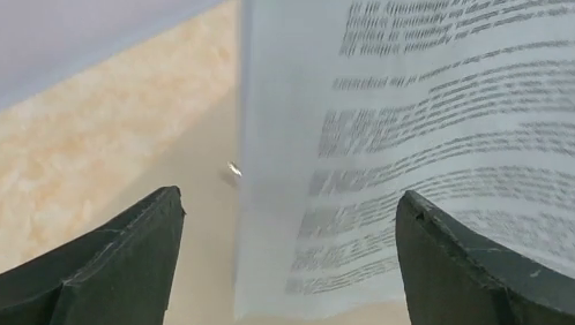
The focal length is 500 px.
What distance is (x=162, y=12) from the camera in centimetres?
62.7

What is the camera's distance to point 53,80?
1.818 ft

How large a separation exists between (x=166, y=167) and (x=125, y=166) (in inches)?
1.61

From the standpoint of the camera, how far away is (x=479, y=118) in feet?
0.650

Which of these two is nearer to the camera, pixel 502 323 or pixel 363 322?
pixel 502 323

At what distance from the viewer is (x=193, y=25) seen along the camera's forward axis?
2.118ft

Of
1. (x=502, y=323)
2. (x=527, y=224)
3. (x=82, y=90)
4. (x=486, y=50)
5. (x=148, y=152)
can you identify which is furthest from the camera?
(x=82, y=90)

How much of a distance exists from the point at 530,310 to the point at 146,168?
0.464 m

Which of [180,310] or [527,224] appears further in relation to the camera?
[180,310]

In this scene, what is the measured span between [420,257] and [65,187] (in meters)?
0.429

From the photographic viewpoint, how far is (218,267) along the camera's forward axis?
0.443 m

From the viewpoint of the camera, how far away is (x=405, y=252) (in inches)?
5.45

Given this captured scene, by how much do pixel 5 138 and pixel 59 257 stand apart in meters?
0.476

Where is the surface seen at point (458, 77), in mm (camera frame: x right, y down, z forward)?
(63, -31, 182)

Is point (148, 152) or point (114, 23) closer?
point (148, 152)

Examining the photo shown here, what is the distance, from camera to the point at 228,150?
0.526m

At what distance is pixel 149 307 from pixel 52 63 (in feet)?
1.674

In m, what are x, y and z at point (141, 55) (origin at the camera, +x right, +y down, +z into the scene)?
(-0.178, -0.130, 0.600)

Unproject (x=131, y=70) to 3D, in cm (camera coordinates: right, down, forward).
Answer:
(-18.4, -10.8, 58.1)

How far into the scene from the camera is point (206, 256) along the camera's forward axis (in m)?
0.449

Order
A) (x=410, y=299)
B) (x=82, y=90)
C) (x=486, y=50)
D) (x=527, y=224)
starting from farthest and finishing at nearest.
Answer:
(x=82, y=90) → (x=527, y=224) → (x=486, y=50) → (x=410, y=299)

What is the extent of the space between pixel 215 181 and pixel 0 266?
0.655 ft

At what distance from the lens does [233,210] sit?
18.95 inches
